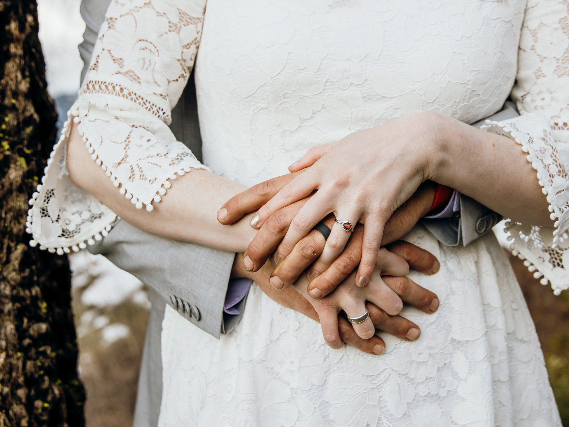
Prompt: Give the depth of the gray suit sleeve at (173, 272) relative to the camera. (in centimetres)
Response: The depth is 67.0 cm.

